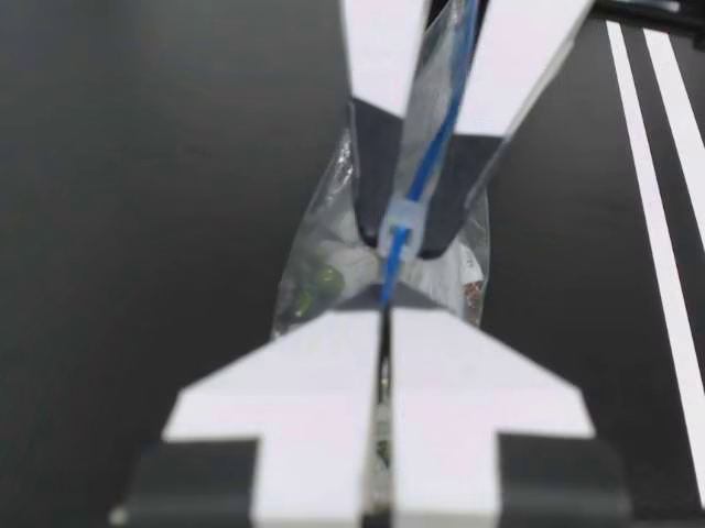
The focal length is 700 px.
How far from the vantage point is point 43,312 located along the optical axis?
1.006ft

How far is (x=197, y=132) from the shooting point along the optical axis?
0.392 metres

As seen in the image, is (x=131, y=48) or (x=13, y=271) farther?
(x=131, y=48)

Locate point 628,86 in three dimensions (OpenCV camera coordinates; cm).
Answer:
(17.3, -11.9, 47.8)

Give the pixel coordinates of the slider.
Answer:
(399, 227)

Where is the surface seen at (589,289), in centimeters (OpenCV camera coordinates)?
(11.1, 1.5, 36.3)

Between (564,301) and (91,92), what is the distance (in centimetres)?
28.7

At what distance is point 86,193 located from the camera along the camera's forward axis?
35.4cm

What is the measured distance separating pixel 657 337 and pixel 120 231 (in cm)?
26.9

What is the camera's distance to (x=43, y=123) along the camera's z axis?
0.382 m

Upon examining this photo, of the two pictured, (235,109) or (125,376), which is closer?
(125,376)

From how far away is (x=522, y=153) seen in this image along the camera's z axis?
1.404ft

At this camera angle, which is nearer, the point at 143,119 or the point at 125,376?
the point at 125,376

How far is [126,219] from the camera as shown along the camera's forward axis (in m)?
0.346

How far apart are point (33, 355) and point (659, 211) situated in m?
0.336

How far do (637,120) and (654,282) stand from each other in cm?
13.5

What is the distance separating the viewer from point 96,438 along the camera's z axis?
27.3cm

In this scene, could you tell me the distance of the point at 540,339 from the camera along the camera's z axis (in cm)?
33.8
